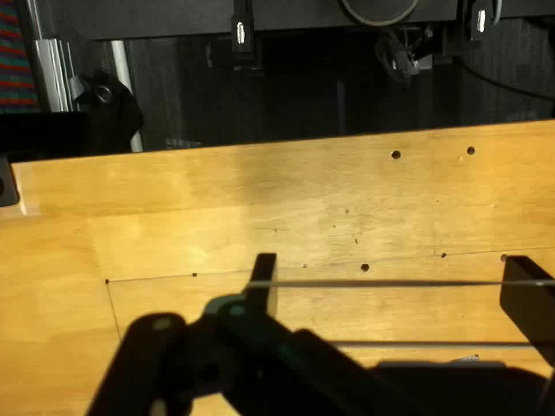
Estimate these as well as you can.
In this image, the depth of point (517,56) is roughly 1026mm.
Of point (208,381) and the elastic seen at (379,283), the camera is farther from the elastic seen at (379,283).
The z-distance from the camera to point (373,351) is 510mm.
